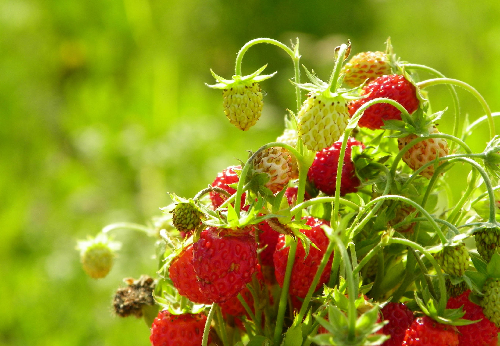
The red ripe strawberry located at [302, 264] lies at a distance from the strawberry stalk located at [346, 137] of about 0.03 metres.
